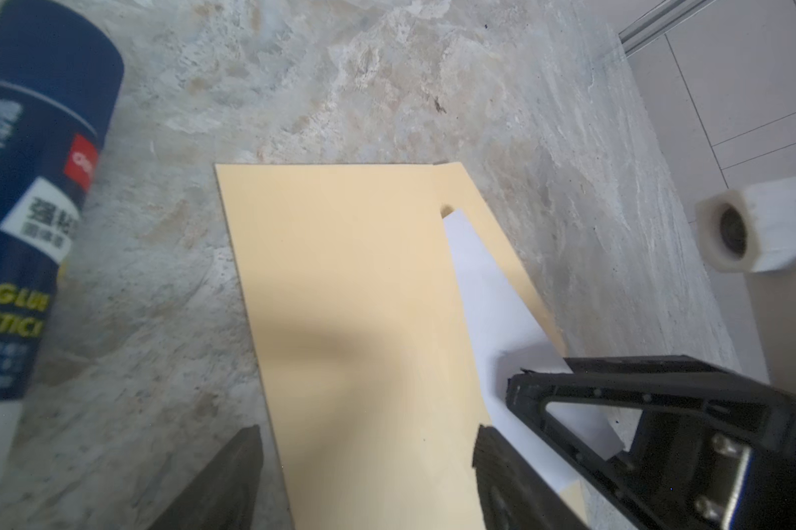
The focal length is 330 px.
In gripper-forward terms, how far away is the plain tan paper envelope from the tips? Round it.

0.06 m

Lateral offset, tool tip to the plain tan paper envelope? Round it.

0.01 m to the left

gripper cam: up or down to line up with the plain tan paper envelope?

Up

